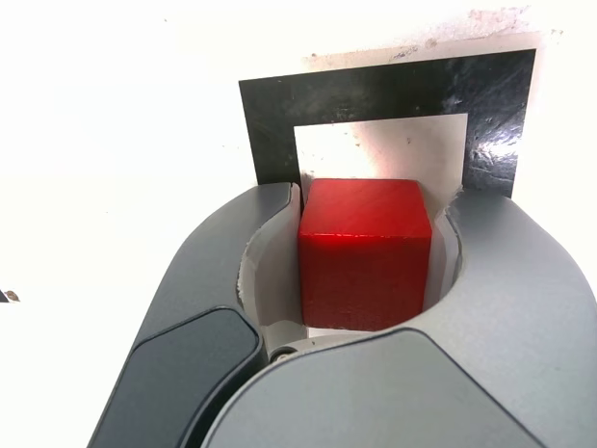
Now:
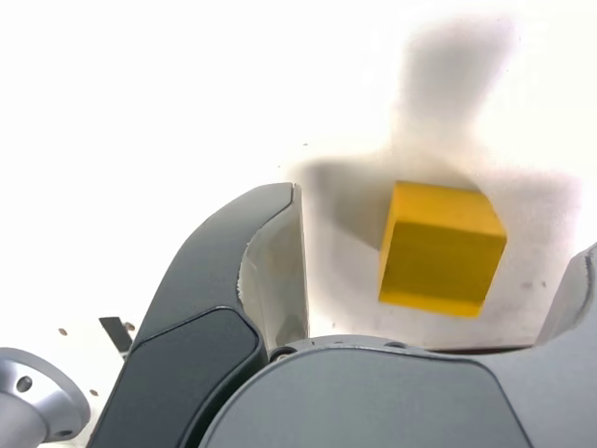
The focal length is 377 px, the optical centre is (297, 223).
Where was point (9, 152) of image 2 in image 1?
out of view
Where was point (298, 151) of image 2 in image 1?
out of view
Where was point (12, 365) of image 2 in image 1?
out of view
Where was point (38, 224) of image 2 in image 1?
out of view
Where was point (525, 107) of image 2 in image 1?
out of view
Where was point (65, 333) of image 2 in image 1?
out of view
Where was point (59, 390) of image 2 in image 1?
out of view
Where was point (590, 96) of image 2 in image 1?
out of view
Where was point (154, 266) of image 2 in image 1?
out of view
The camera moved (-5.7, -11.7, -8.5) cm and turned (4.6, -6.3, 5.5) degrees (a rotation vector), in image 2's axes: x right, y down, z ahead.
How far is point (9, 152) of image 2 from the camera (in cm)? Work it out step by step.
In image 1: out of view, so can't triangulate
Depth ≈ 21.7 cm
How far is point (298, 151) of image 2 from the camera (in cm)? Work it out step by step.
In image 1: out of view, so can't triangulate
Depth ≈ 17.9 cm
